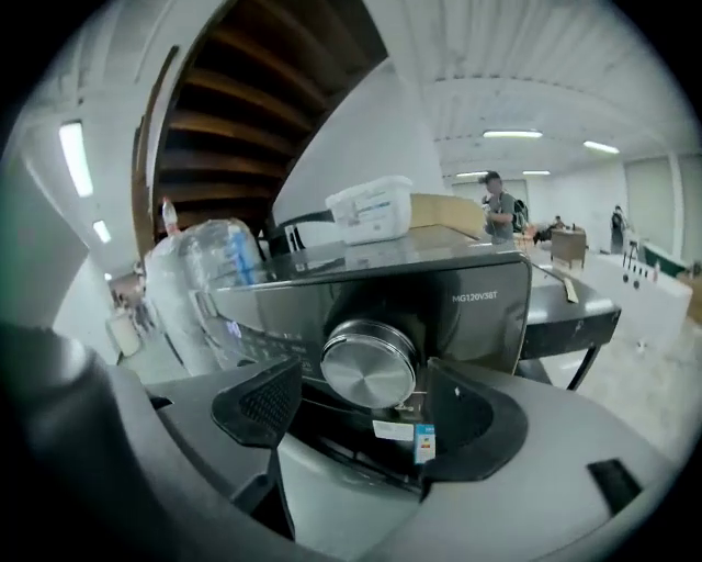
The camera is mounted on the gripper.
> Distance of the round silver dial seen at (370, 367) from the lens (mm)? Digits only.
90
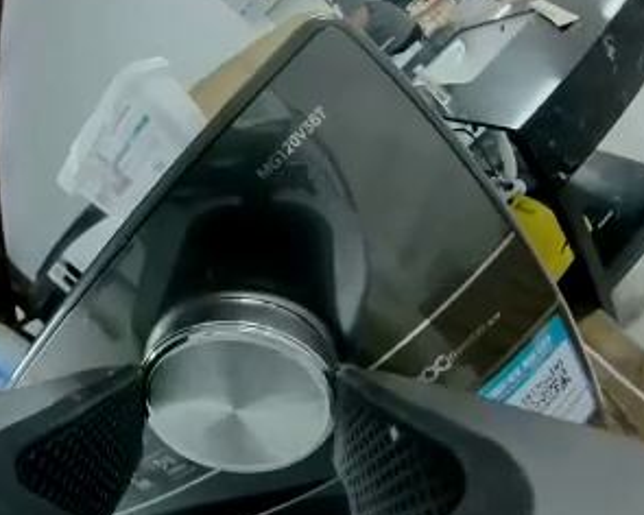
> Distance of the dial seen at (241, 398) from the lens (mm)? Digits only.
90
